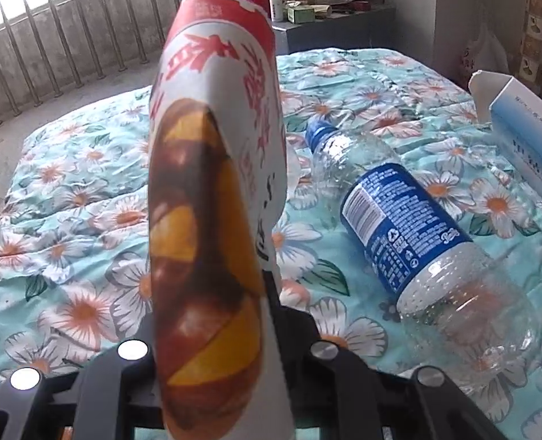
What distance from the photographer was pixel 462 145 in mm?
330

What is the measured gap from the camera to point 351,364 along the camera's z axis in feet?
0.258

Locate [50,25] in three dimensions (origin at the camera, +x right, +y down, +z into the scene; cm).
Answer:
(-126.2, -114.8, 152.8)

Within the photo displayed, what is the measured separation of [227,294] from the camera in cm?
6.3

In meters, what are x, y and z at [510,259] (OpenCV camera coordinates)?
(0.190, 0.033, 0.229)

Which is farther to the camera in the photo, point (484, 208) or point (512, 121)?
point (484, 208)

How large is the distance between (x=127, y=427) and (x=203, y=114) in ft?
0.237

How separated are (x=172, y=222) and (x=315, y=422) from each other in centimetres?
5.6

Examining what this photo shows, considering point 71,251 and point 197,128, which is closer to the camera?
point 197,128

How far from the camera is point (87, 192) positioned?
0.313 m

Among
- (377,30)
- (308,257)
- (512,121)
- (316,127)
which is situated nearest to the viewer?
(512,121)

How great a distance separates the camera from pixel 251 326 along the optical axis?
0.063m

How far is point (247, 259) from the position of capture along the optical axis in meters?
0.068

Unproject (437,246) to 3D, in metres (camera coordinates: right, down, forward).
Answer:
(0.090, 0.015, 0.175)

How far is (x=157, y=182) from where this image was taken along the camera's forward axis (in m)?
0.073

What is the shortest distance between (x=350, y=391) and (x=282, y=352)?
0.021 meters

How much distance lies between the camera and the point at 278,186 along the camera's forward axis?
0.126m

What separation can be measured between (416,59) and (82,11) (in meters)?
1.842

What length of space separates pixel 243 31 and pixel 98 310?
205 mm

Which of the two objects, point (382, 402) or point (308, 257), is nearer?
point (382, 402)

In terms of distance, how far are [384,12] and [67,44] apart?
176.8 cm

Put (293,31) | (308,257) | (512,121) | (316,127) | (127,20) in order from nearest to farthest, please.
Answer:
(512,121)
(308,257)
(316,127)
(293,31)
(127,20)

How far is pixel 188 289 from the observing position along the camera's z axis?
63 mm
